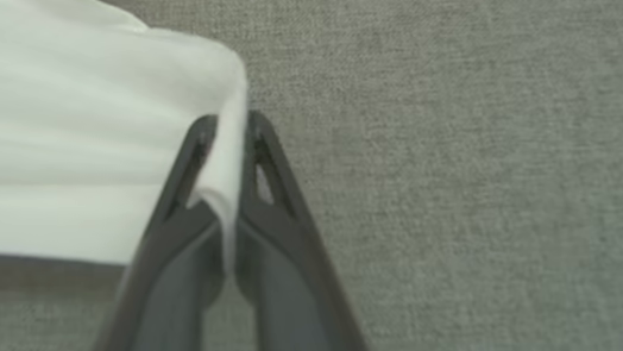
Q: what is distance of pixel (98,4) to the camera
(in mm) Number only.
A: 130
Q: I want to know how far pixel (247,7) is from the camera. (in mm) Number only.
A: 143
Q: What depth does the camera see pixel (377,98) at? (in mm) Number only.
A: 137
